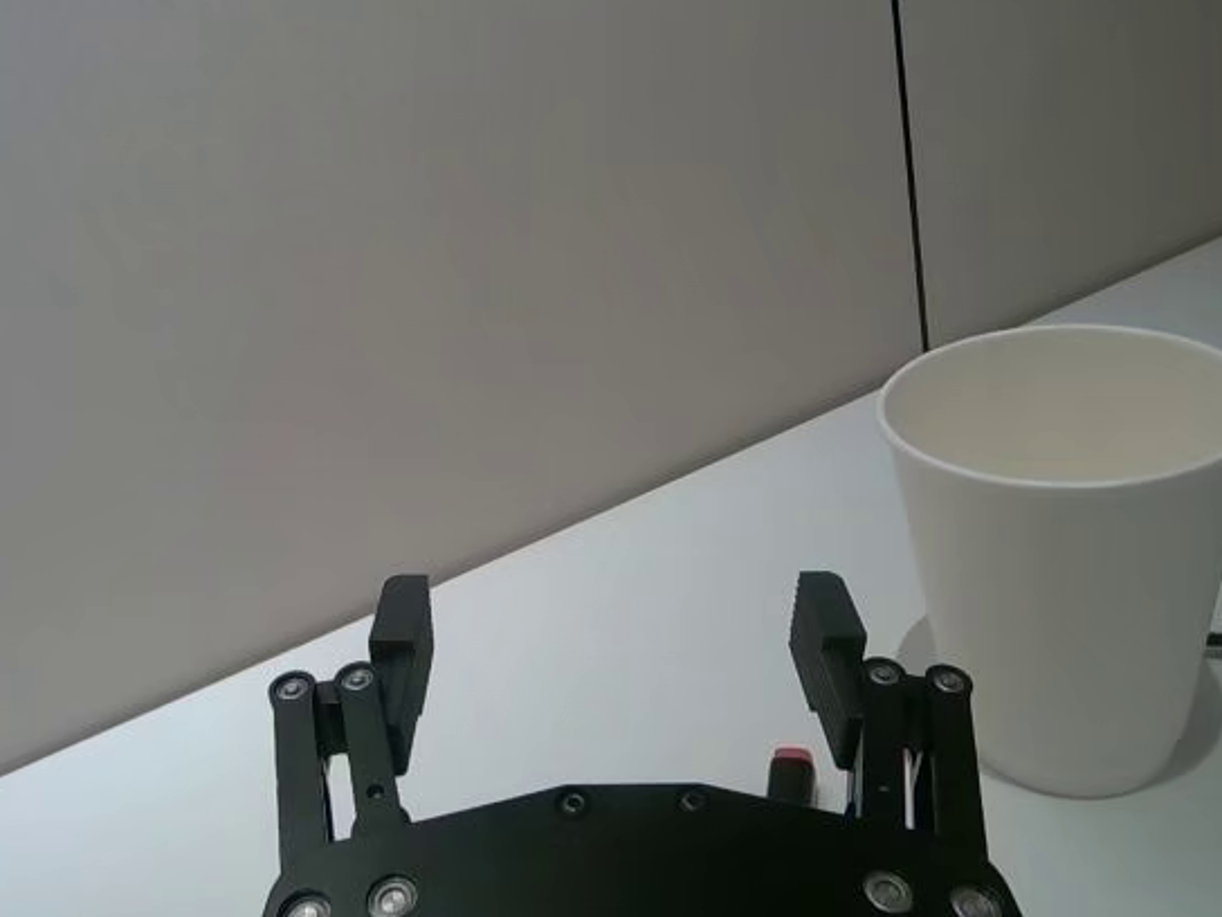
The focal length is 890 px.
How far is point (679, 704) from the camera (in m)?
0.315
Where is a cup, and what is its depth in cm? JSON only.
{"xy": [1070, 459], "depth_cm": 26.4}
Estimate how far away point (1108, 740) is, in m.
0.233
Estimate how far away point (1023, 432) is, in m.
0.265
